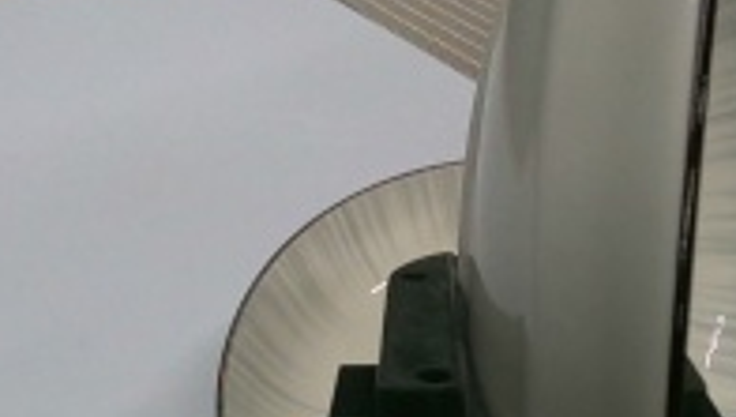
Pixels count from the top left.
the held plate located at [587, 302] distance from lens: 6.6 cm
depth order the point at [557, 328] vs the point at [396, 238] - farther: the point at [396, 238]
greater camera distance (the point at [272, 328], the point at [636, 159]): the point at [272, 328]
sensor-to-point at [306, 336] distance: 21.6 cm
